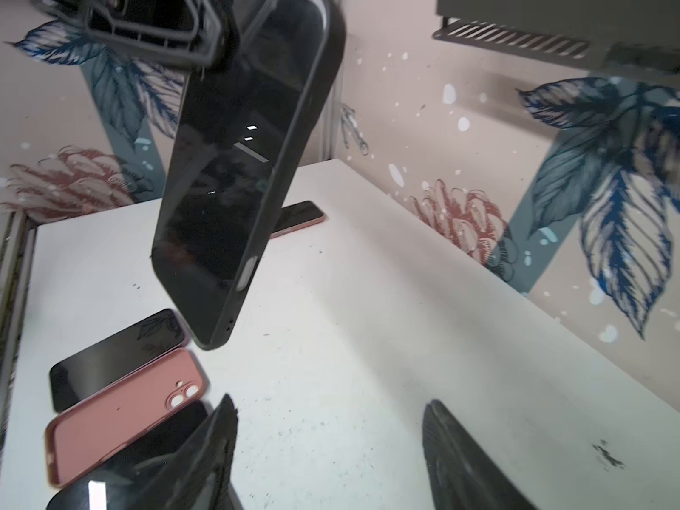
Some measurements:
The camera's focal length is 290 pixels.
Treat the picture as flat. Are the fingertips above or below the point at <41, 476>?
above
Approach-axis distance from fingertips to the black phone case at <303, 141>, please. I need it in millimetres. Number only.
45
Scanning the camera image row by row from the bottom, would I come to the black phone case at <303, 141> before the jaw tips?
no
